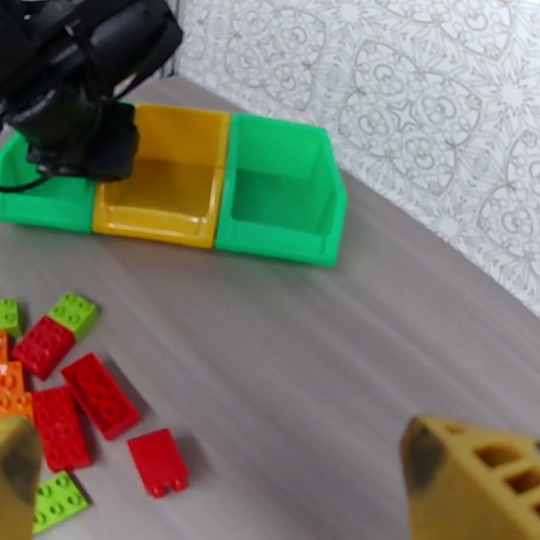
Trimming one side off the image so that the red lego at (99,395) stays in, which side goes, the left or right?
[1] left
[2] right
[2]
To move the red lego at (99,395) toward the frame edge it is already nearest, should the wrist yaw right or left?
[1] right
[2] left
[1]
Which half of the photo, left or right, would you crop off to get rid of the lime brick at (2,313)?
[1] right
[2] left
[2]
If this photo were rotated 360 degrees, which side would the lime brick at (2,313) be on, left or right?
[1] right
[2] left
[2]
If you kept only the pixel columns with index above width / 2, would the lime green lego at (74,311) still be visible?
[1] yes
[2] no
[2]
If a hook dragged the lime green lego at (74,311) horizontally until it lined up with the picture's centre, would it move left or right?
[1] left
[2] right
[2]
